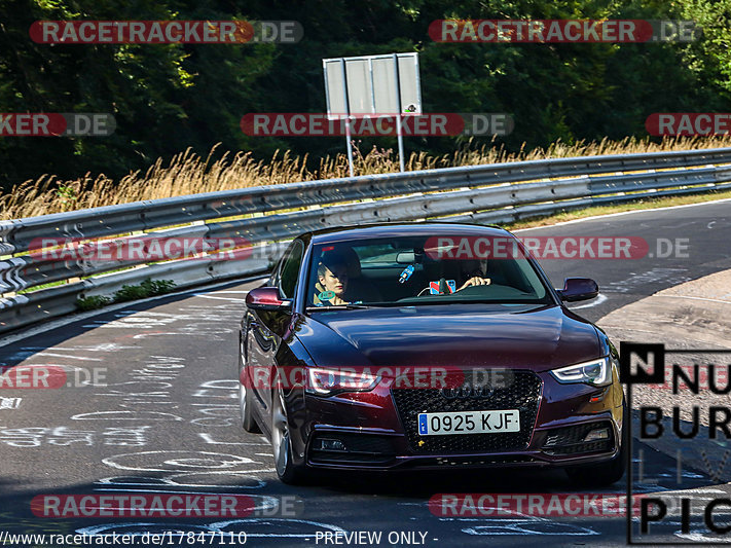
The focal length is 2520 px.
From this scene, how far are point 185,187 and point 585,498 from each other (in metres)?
28.5

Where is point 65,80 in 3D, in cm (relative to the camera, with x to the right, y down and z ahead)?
(-725, -467, 6077)

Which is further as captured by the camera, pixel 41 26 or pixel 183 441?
pixel 41 26

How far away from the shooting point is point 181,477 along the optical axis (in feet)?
44.6

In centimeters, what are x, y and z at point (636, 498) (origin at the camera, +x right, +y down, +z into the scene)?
(133, 110, 1233)

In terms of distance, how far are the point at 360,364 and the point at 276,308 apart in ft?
8.76

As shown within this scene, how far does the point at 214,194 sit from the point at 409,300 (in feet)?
64.4

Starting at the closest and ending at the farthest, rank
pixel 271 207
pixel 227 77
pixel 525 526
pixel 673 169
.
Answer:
pixel 525 526 < pixel 271 207 < pixel 673 169 < pixel 227 77

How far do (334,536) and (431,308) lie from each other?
3.55 metres

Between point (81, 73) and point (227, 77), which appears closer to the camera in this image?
point (81, 73)

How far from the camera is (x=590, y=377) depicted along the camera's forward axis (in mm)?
12693

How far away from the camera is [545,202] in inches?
1822

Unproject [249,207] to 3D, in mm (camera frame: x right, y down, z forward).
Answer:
(-1643, -945, 35598)

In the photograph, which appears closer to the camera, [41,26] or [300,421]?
[300,421]

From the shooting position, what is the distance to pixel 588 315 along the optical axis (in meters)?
25.6

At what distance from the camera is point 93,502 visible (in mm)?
12378

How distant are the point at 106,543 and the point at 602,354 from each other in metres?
3.33

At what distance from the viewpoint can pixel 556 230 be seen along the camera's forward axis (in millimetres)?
41087

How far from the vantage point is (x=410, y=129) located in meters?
79.5

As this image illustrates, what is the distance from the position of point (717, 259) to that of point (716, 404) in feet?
53.7

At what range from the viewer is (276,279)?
17.7 metres

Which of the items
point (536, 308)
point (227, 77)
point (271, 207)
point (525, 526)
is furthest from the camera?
point (227, 77)

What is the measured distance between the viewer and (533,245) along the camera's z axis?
37901 mm
